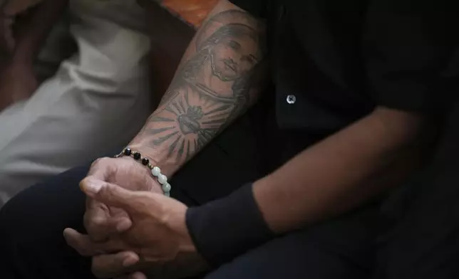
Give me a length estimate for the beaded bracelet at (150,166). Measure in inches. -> 2.5 in, roughly.
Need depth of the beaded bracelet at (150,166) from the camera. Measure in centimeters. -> Close to 96.9 cm.
